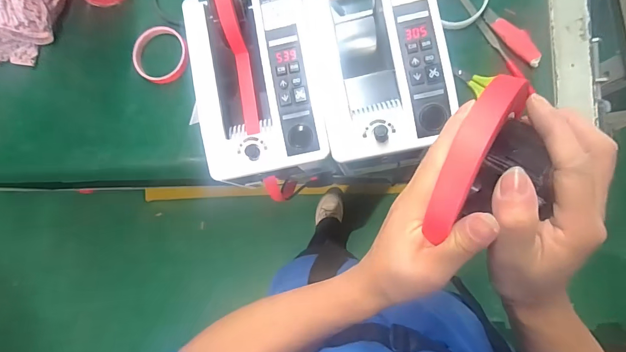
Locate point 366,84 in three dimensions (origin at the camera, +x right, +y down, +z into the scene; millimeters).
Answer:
(55, -95, 369)

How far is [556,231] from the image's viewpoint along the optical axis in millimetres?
197

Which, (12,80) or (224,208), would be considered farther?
(224,208)

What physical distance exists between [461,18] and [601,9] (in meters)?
0.247

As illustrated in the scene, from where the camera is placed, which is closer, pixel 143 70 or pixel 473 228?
pixel 473 228

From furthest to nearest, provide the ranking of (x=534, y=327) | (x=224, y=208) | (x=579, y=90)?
(x=224, y=208), (x=579, y=90), (x=534, y=327)

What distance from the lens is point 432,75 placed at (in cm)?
35.3

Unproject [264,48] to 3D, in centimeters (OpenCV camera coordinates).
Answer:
(-5.2, -13.7, 38.5)

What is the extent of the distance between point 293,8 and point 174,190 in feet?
3.739

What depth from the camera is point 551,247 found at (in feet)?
0.643

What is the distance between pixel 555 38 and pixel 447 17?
14.1 centimetres

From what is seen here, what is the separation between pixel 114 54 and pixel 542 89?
0.621m

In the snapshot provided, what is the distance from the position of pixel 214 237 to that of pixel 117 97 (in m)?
1.128

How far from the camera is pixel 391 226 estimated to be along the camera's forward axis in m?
0.229

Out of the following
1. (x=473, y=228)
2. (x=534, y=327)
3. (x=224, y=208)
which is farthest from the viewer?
(x=224, y=208)

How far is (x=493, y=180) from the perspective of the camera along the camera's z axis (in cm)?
20.2

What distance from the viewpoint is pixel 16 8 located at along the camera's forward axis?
1.788 feet

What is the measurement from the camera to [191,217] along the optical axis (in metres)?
1.496

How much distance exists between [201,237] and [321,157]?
1.327 m

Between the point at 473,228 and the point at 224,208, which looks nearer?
the point at 473,228

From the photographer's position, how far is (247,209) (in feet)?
5.367

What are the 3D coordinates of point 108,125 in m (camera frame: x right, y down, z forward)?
(-0.318, -0.078, 0.556)

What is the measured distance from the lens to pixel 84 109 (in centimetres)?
55.0
